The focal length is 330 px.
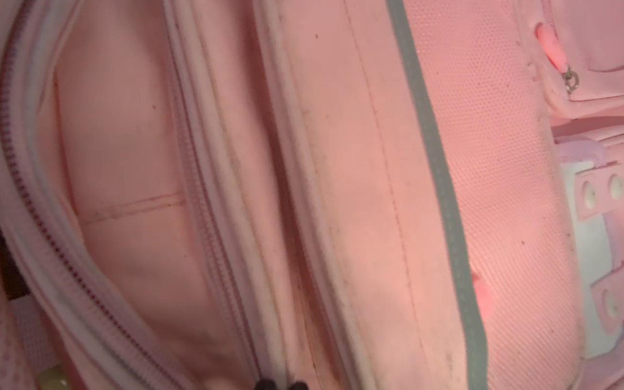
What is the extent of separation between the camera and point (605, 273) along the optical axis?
8.00 inches

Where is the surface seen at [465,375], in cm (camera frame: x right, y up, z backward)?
(5.0, -5.5, -11.7)

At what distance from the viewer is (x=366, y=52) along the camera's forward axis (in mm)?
100

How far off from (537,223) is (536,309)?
3.3 centimetres

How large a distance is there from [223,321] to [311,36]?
79mm

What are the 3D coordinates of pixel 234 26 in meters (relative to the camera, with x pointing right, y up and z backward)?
(-0.021, 0.042, -0.083)

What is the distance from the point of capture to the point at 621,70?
0.797ft

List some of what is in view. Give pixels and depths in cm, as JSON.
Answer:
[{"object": "backpack", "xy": [390, 137], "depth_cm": 10.2}]

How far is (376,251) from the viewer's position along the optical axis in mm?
100

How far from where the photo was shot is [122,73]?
8.1cm

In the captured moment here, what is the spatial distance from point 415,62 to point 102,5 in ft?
0.308

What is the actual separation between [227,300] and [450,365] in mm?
75

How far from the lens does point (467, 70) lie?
139 millimetres

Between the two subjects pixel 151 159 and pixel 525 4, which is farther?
pixel 525 4

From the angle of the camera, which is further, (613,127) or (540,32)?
(613,127)

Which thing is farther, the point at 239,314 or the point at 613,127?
the point at 613,127

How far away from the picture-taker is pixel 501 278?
0.140 m

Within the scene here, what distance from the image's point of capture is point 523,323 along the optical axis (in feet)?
0.477
